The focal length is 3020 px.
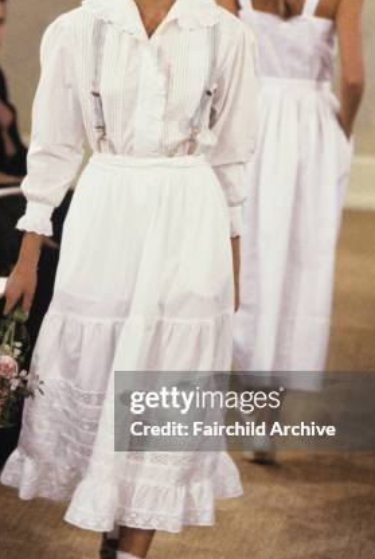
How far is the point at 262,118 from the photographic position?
897 centimetres

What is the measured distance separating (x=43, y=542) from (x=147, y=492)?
4.35 ft

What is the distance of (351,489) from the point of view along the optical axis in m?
8.69

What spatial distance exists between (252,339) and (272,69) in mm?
857

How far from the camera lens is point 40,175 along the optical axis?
6.45 metres

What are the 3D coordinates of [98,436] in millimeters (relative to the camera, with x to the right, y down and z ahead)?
(-188, 332, 6394)

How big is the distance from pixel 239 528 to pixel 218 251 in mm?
1719

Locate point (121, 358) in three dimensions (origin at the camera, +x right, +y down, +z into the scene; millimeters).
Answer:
(-138, 165, 6347)

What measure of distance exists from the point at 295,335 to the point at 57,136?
2908 mm

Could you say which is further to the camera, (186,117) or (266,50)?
(266,50)

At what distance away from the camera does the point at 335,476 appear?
8.92m

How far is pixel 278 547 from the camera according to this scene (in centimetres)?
776

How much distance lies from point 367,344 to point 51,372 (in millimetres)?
5515

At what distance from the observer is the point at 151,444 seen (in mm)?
6414

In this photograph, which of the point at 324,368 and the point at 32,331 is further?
the point at 324,368

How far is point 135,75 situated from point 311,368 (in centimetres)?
314

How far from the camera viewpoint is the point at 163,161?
20.8ft

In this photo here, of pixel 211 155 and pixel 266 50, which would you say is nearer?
pixel 211 155

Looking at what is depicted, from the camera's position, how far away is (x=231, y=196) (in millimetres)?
6703

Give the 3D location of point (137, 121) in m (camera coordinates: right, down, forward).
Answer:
(-0.10, -0.33, 6.26)

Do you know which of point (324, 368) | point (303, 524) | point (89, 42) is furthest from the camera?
point (324, 368)

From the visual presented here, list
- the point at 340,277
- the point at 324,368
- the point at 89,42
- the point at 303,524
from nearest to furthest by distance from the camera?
1. the point at 89,42
2. the point at 303,524
3. the point at 324,368
4. the point at 340,277

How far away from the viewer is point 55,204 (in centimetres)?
651
